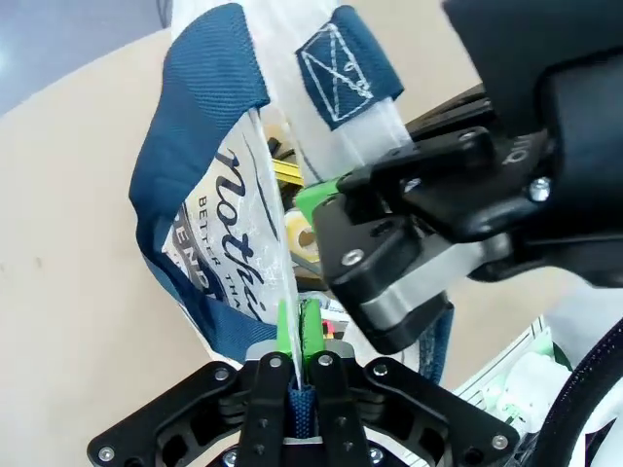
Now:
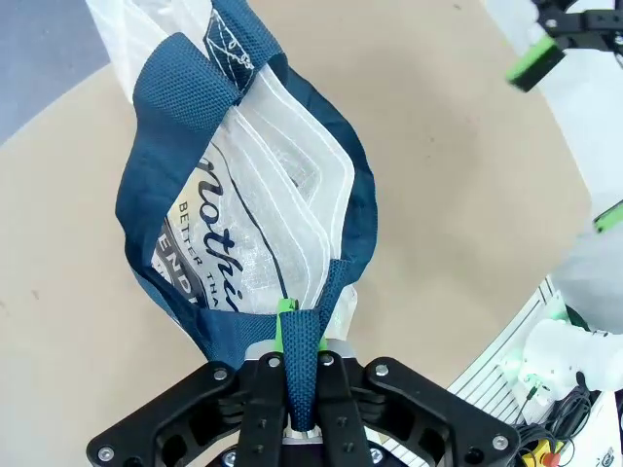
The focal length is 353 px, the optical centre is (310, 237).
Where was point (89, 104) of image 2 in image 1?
[120, 75]
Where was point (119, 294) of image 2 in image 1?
[126, 275]
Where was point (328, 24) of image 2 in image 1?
[374, 34]
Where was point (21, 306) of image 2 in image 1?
[22, 273]
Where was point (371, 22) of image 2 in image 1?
[415, 39]
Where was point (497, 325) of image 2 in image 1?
[489, 354]
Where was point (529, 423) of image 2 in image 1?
hidden
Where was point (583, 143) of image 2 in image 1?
hidden
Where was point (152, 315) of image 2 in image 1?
[157, 301]
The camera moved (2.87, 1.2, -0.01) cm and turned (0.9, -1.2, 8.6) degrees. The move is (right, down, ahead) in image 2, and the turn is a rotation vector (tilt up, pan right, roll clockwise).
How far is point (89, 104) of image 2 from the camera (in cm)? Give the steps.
Same point in image 1: (120, 75)
Lens distortion: too large to triangulate
Estimated depth ~ 34.1 cm
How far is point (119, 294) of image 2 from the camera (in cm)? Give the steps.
Same point in image 1: (126, 275)
Lens distortion: too large to triangulate
Estimated depth ~ 34.4 cm
